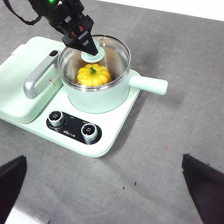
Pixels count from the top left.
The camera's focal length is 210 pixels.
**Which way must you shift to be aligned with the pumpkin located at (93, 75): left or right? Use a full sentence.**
Relative to the gripper, the pumpkin located at (93, 75) is on the left.

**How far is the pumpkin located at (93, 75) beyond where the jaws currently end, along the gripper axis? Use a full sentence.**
Ignoring sideways offset, the pumpkin located at (93, 75) is ahead of the fingertips along the approach axis by 37.3 centimetres.

